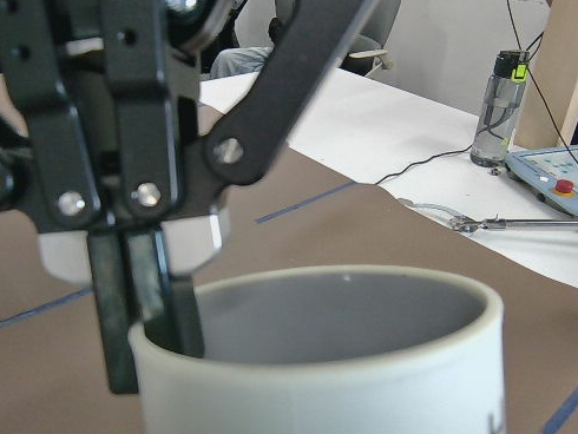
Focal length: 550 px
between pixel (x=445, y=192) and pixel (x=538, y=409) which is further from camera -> pixel (x=445, y=192)
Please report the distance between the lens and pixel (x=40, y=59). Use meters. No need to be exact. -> ~0.11 m
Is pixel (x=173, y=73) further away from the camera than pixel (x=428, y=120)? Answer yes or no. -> no
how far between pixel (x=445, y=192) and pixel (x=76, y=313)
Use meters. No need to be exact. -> ~0.72 m
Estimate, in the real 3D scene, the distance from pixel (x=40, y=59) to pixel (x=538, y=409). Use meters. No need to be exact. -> ~0.49 m
